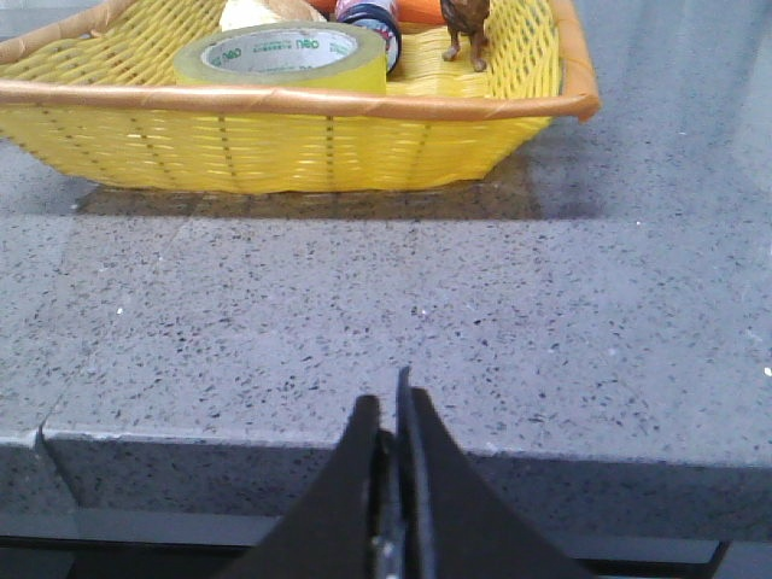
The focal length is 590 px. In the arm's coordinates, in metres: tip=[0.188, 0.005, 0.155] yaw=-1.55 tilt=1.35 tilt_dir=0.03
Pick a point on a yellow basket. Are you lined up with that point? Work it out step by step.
Yellow basket: at (92, 101)
Where the gripper would land if lowered vertically: (407, 577)
Error right in the image: about -0.125 m
Error up in the image: about 0.174 m
Image right, in the arm's axes = (cos(yaw), sin(yaw)) = (cos(-1.55), sin(-1.55)) = (0.021, -1.000)
Image up, in the arm's axes = (-sin(yaw), cos(yaw)) = (1.000, 0.021)
Move = error right * image right + error up * image up = -0.125 * (0.021, -1.000) + 0.174 * (1.000, 0.021) = (0.171, 0.129) m
Goal = tip + move = (0.188, 0.005) + (0.171, 0.129) = (0.359, 0.134) m
Length of the move = sqrt(0.171^2 + 0.129^2) = 0.214 m
Lined up (within 0.02 m)? 0.214 >= 0.02, so no
